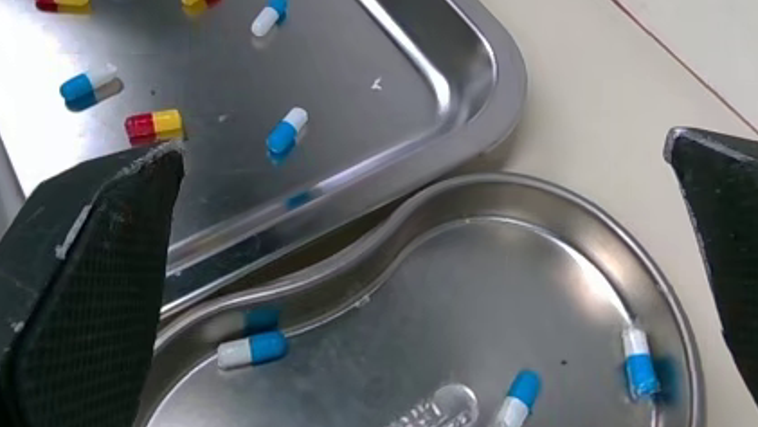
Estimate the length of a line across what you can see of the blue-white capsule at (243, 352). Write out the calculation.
Physical size ≈ 2.1 cm
Edges: (216, 360), (287, 342)
Size in the image = sqrt((287 - 216)^2 + (360 - 342)^2) = 73 px
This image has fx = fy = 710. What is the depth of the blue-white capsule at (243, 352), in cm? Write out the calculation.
Depth = focal length * physical size / size in the image = 710 * 2.1 / 73 = 20.4 cm
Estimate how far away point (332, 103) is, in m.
0.271
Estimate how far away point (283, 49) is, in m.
0.286
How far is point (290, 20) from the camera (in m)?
0.297
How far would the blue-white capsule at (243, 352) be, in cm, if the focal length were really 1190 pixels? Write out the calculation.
Depth = focal length * physical size / size in the image = 1190 * 2.1 / 73 = 34.2 cm
